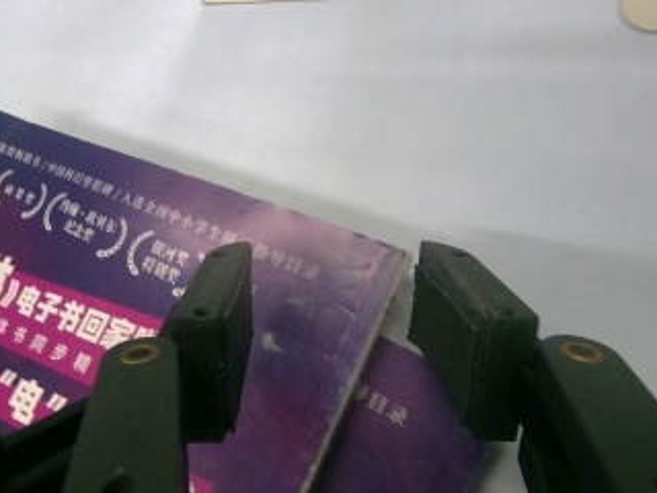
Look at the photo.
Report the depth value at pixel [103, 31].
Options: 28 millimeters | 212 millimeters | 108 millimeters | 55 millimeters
212 millimeters
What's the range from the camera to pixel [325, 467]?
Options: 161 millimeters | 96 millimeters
96 millimeters
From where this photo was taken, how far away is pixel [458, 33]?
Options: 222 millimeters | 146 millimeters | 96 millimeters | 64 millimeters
146 millimeters
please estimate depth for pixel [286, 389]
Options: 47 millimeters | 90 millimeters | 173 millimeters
90 millimeters
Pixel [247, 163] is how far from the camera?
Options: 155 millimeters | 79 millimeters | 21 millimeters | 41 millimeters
155 millimeters
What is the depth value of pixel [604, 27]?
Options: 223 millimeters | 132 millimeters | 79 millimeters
132 millimeters
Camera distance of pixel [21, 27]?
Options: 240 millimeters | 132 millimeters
240 millimeters
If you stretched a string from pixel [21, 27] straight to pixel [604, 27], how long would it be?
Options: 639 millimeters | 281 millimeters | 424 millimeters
281 millimeters
